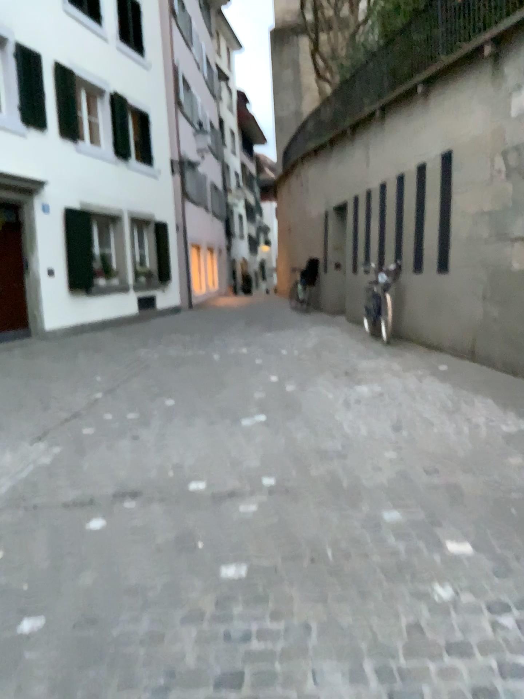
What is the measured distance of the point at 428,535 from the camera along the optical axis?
105 inches

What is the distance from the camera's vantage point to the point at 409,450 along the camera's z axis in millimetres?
3828

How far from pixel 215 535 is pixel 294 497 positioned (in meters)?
0.57

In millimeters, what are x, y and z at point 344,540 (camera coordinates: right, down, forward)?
(381, 911, 2697)

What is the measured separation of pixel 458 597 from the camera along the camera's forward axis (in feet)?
7.13

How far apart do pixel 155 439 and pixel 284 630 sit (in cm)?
267

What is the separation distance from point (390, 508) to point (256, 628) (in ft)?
3.73

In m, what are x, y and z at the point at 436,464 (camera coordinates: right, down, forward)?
(1.06, 0.74, 3.55)

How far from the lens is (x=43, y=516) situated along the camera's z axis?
3293mm

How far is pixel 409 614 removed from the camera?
6.89 feet

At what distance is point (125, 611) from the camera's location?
7.43 ft

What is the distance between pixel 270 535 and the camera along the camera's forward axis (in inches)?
111

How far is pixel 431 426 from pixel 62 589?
9.20 ft

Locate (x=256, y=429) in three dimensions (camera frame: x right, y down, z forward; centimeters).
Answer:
(-3, 69, 465)

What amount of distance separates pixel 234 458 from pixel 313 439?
63cm

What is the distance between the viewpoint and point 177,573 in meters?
2.53

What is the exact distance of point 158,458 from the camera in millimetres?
4105
